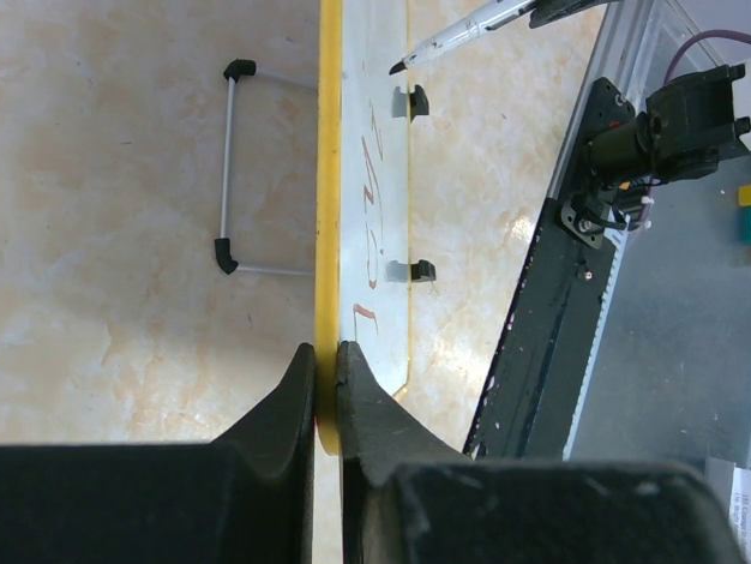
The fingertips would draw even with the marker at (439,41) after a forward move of 12.0 cm.
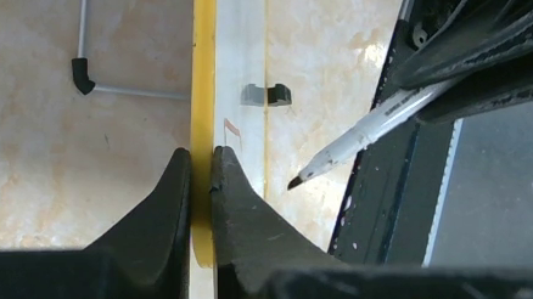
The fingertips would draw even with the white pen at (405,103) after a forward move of 3.7 cm.
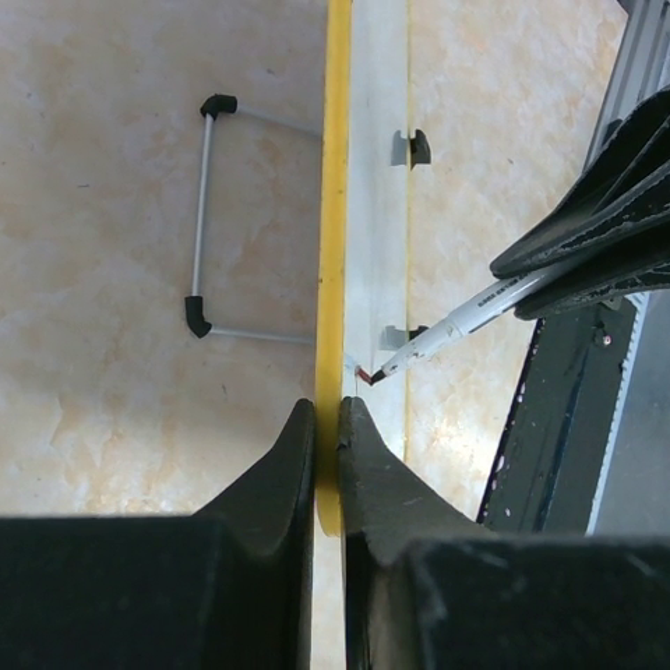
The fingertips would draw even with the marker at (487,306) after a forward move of 5.6 cm.
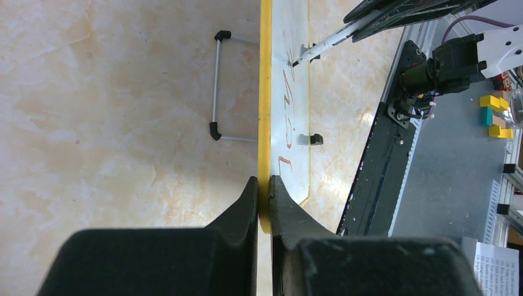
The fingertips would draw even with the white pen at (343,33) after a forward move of 13.6 cm.
